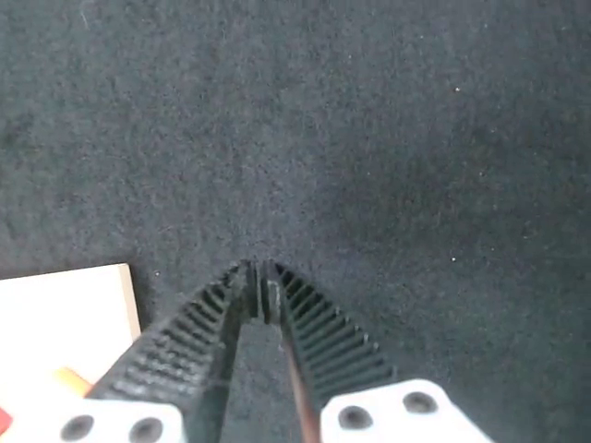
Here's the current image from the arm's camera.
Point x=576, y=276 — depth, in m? about 0.154 m
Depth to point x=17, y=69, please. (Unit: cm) about 16.8 cm
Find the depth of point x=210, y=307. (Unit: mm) about 105 mm
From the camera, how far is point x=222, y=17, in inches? about 6.3 in
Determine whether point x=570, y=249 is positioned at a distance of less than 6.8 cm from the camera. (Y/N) N
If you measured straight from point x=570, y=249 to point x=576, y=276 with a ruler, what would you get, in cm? about 1.0 cm
